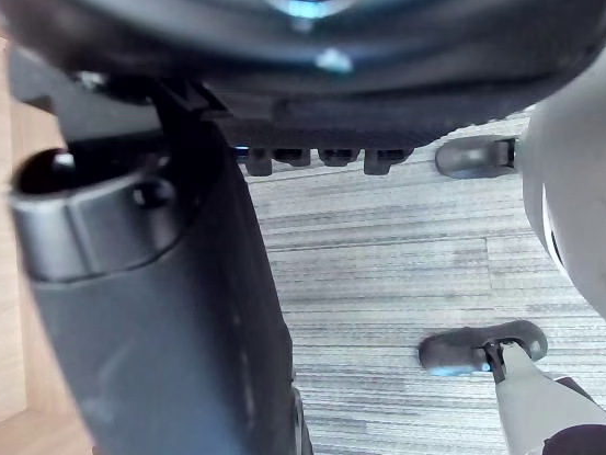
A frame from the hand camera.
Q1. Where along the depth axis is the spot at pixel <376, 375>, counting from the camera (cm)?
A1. About 62.8 cm

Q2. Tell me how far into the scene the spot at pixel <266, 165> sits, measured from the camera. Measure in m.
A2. About 0.121 m

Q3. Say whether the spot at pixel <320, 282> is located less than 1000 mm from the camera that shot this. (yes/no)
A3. Yes

